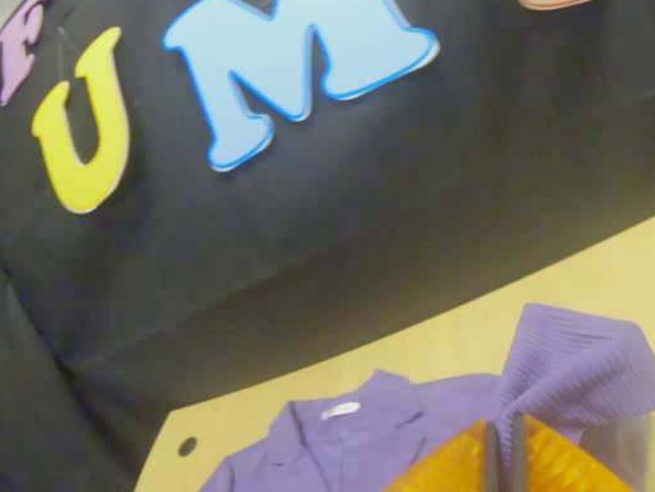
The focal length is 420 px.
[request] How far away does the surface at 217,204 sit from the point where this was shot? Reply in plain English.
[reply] I'd say 60.7 cm.
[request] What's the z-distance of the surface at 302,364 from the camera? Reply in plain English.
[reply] That's 66.9 cm.
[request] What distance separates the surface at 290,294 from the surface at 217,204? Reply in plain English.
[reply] Around 18.9 cm.
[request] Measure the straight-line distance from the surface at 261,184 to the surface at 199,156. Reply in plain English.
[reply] Approximately 12.1 cm.
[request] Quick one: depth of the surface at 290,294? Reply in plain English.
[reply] About 62.2 cm.
